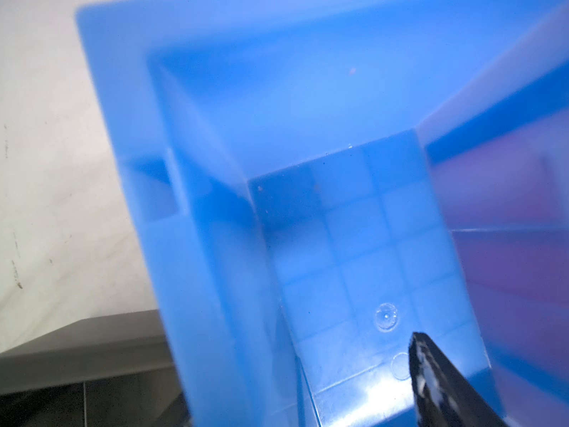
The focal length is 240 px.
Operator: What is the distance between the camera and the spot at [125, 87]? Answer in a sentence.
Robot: The z-distance from the camera to the spot at [125, 87] is 5.0 centimeters.
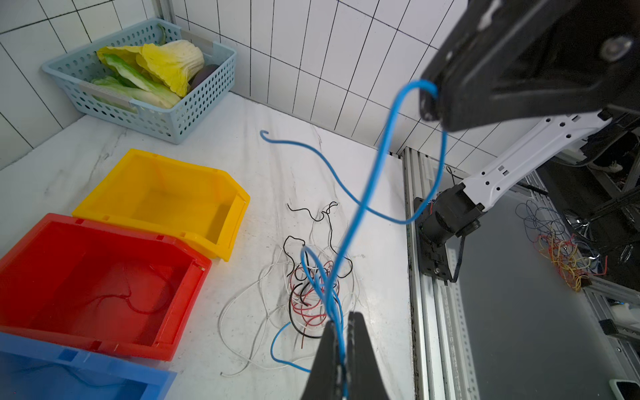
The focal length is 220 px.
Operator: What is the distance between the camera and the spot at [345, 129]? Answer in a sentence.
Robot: The z-distance from the camera to the spot at [345, 129] is 69.8 centimeters.
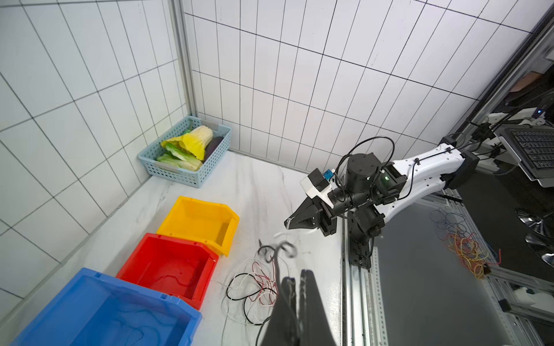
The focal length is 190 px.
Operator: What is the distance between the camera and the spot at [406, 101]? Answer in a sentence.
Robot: The z-distance from the camera to the spot at [406, 101] is 65.4 centimeters.
